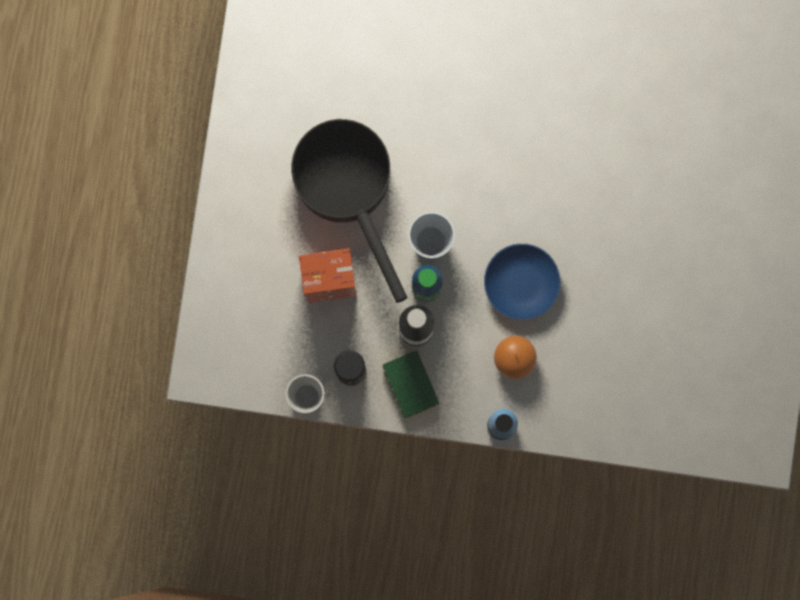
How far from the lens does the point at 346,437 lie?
16.798 feet

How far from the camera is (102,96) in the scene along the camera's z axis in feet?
16.999

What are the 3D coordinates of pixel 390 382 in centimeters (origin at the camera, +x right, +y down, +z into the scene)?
(-1.6, 14.1, 445.2)

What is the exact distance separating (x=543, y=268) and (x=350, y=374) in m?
0.402

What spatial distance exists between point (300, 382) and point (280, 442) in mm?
700

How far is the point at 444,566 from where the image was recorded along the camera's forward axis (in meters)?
5.097

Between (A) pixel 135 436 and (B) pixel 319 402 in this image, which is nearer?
(B) pixel 319 402

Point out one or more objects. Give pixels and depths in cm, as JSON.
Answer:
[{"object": "bottle", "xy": [416, 325], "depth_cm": 425.7}]

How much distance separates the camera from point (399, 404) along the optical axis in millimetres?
4449

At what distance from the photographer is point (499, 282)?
4.489 m

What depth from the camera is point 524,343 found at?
174.26 inches

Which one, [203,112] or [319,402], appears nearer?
[319,402]

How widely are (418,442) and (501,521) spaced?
225 millimetres

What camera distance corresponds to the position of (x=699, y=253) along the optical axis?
449.8cm

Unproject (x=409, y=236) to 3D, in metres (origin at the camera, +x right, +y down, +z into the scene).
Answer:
(0.016, -0.107, 4.393)

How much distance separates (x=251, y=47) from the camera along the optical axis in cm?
453.2

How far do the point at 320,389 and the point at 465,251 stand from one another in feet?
1.162
